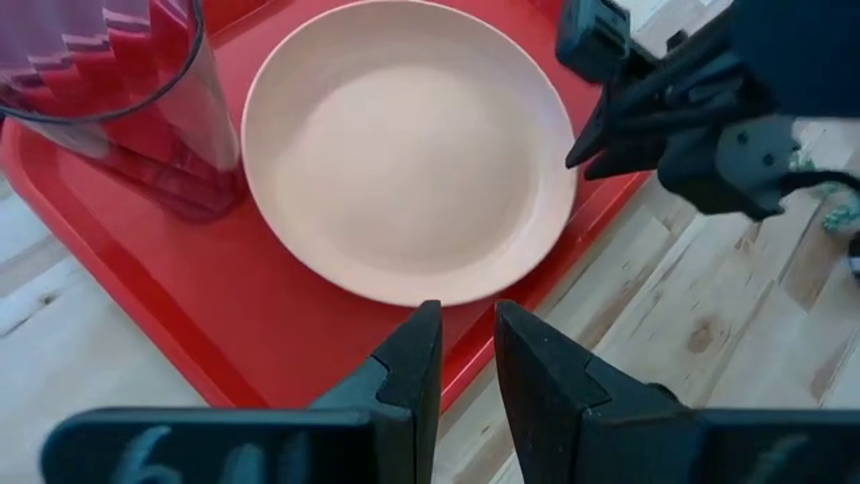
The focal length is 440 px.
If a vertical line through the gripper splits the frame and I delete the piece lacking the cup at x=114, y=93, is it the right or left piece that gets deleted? Right.
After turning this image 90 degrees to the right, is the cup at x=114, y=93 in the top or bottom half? Top.
